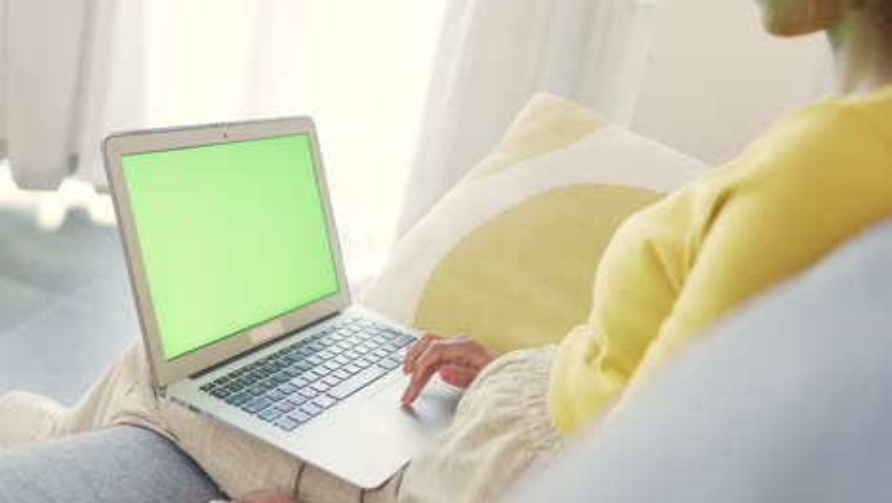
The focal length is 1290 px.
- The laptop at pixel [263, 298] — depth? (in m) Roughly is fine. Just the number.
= 1.3
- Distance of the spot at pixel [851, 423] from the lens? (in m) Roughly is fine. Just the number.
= 0.6
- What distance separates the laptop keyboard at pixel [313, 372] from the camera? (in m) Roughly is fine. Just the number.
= 1.2
